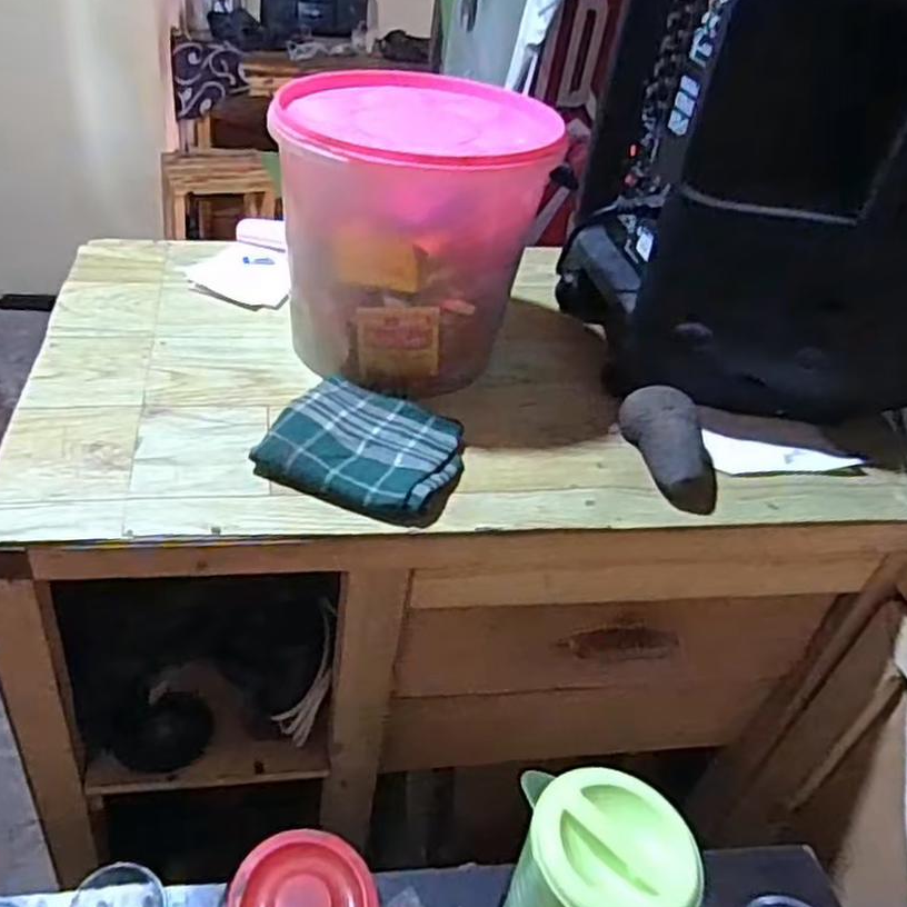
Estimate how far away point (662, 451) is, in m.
0.656
